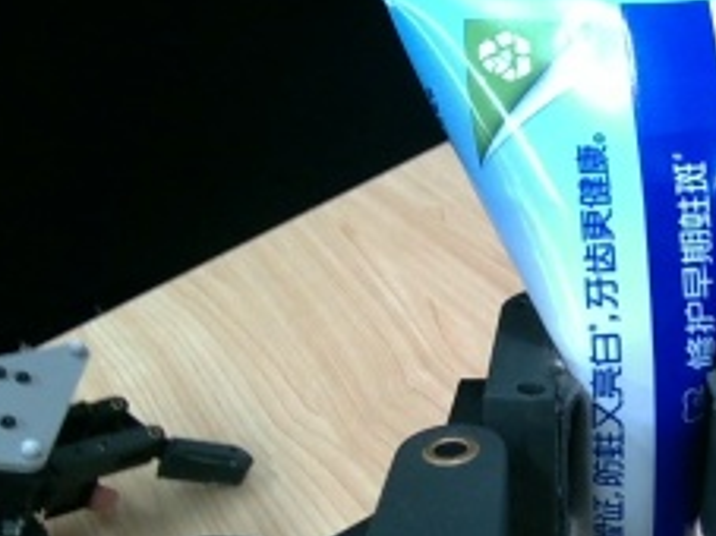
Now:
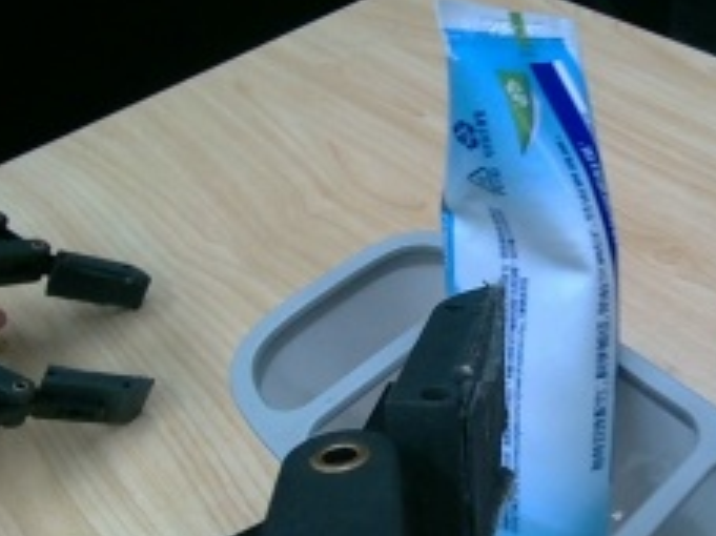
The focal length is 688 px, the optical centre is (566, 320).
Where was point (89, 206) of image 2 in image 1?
[199, 358]
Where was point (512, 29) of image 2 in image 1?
moved
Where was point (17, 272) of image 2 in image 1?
[132, 458]
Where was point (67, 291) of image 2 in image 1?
[177, 473]
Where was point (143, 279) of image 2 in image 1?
[246, 460]
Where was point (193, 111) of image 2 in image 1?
[301, 255]
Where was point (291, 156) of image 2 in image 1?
[393, 315]
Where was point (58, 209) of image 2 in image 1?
[171, 360]
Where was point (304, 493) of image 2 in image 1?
on the gripper
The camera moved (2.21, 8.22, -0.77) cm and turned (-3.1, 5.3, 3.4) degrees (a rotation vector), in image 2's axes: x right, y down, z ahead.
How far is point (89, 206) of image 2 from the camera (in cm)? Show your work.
In image 1: (199, 358)
Lens distortion: small
Corrected for the turn = (199, 358) rotated by (3.1, -5.3, -3.4) degrees = (116, 347)
Parallax in y = 347 − 206 = 141 px
Pixels from centre = 347 − 320 = 27 px
Depth = (focal length × move down − pixels from centre × move ahead) ÷ parallax = (688 × 8.22 − 27 × (-0.77)) ÷ 141 = (5655.36 − (-20.79)) ÷ 141 = 5676.15 ÷ 141 = 40.3 cm
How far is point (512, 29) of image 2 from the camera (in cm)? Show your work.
In image 1: it moved, so can't triangulate
Estimated depth ≈ 14.4 cm
